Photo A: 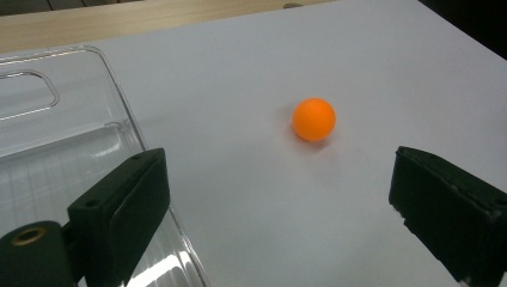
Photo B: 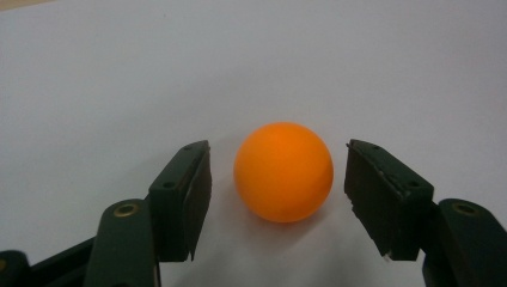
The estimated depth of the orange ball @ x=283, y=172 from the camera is 9.3 cm.
